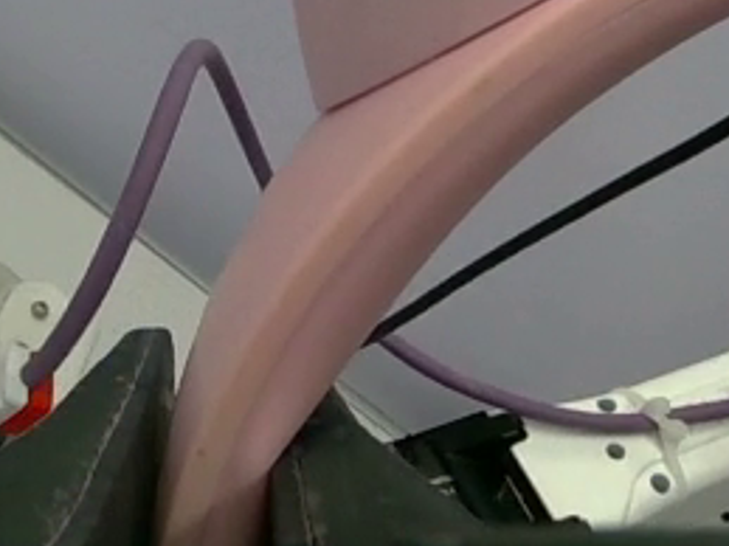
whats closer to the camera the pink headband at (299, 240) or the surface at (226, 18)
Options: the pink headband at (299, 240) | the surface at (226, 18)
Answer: the pink headband at (299, 240)
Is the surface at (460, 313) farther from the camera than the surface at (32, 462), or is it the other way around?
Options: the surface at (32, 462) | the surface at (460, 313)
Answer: the surface at (460, 313)
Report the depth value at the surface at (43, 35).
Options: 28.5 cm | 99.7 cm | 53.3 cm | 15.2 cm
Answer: 99.7 cm
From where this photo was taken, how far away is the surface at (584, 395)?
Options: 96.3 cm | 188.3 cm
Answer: 96.3 cm
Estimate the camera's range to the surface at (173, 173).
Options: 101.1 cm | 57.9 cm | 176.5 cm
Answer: 101.1 cm
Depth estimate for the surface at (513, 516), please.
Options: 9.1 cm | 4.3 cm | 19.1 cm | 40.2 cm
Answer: 40.2 cm
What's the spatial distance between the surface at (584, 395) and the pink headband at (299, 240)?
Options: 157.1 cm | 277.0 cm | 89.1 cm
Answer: 89.1 cm
